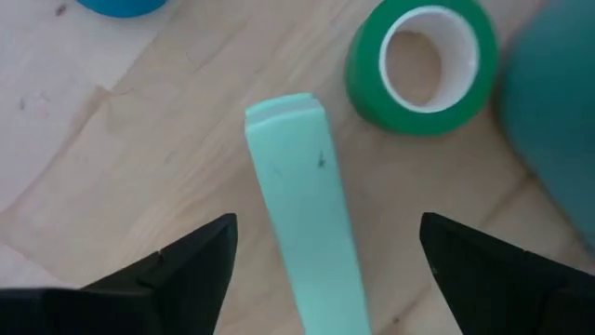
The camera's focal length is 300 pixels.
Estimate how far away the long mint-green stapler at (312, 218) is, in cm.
10.3
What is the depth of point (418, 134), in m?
0.128
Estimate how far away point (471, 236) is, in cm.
8.4
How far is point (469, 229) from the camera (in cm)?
9.1
